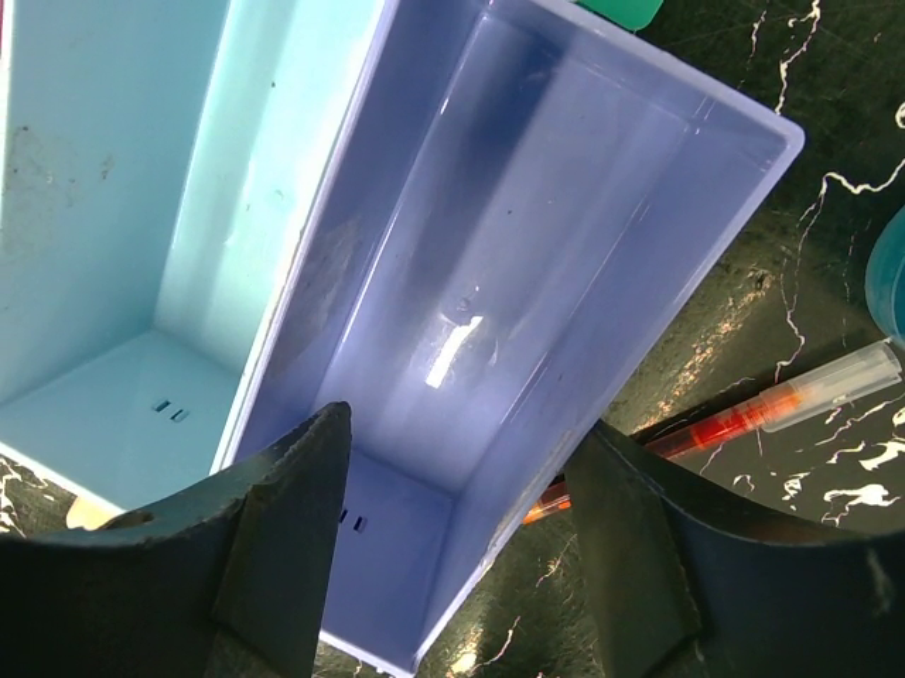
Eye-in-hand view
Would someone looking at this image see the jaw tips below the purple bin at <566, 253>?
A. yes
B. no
A
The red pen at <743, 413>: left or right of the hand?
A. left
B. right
B
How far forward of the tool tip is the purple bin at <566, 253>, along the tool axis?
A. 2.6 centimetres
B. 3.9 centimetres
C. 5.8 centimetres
C
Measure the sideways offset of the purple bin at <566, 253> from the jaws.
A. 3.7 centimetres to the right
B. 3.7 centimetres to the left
A
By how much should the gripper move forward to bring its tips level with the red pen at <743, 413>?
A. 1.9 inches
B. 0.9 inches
B
